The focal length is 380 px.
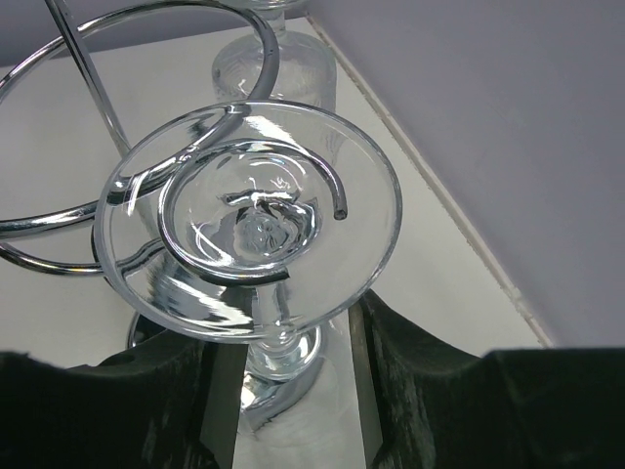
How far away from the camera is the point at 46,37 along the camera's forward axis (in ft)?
1.978

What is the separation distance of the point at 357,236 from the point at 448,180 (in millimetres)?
360

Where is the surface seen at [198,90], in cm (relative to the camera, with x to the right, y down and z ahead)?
(-16.0, -20.1, 52.4)

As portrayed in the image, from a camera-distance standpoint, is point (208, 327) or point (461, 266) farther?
point (461, 266)

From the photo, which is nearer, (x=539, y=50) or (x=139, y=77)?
(x=539, y=50)

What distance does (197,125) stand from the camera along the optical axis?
0.098m

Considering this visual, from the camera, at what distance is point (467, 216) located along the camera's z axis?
39.4 cm

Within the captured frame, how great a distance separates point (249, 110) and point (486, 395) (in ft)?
0.291

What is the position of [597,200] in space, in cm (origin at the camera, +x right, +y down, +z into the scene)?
(18.8, -2.4, 25.2)

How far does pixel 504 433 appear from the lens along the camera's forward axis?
0.035 metres

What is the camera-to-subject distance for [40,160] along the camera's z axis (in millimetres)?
441

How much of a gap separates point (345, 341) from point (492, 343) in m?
0.122

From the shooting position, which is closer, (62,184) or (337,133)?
(337,133)

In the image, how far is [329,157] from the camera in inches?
3.81

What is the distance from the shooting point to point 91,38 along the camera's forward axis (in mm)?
618

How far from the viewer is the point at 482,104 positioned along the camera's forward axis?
333mm

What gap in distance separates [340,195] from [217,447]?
70 mm
